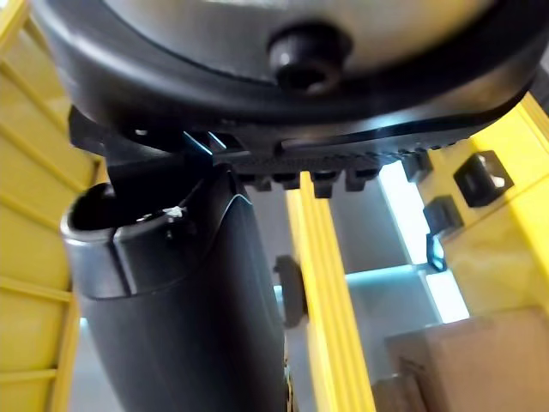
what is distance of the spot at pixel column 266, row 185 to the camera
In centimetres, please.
11.1cm
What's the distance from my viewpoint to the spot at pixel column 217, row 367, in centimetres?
6.1cm
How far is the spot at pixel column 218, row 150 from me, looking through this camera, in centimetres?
7.6cm
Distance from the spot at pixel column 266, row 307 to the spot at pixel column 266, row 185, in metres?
0.051m
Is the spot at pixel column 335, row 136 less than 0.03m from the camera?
No
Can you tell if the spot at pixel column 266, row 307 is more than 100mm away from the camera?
No
